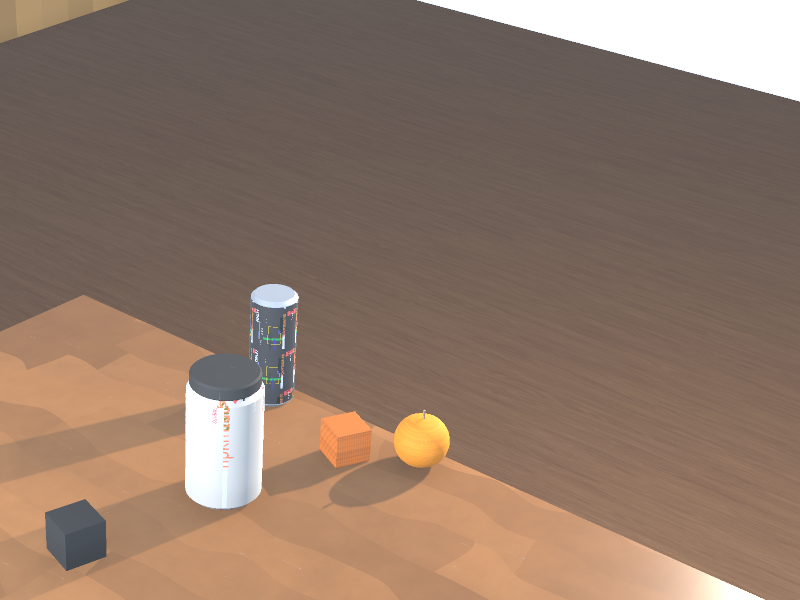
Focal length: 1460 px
The z-distance from the camera to the can at pixel x=274, y=340 is 5.3 ft.
The distance between the lens and the cube at pixel x=345, y=439 is 5.1 ft.
The distance from the camera to the spot at pixel x=45, y=518 is 4.6 ft.
Looking through the camera, the jar at pixel x=224, y=431 is about 4.7 ft away.
